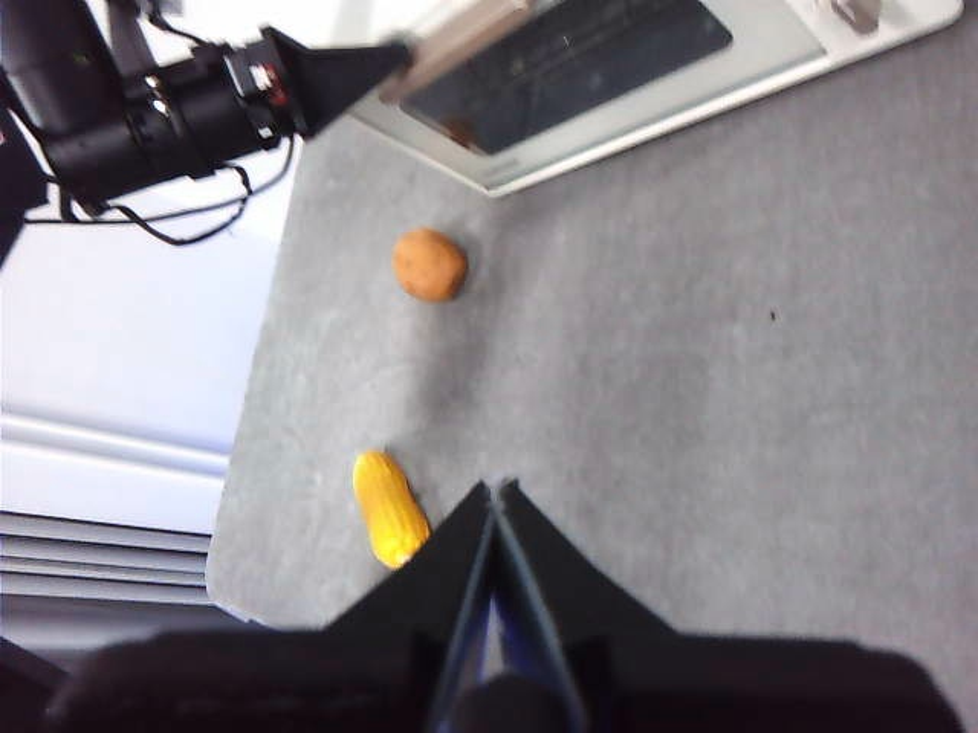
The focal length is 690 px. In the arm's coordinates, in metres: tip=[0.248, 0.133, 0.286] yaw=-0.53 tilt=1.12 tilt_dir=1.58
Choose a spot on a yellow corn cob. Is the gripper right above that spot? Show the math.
Yellow corn cob: at (399, 530)
Spot straight below the gripper: (949, 641)
Error right in the picture: about -0.364 m
Error up in the picture: about 0.111 m
Picture right, in the arm's axes = (cos(yaw), sin(yaw)) = (cos(-0.53), sin(-0.53)) = (0.863, -0.506)
Picture up, in the arm's axes = (-sin(yaw), cos(yaw)) = (0.506, 0.863)
Move = error right * picture right + error up * picture up = -0.364 * (0.863, -0.506) + 0.111 * (0.506, 0.863) = (-0.258, 0.280) m
Goal = tip + move = (0.248, 0.133) + (-0.258, 0.280) = (-0.010, 0.413) m
Length of the move = sqrt((-0.258)^2 + 0.280^2) = 0.381 m
Lined up (within 0.02 m)? 0.381 >= 0.02, so no
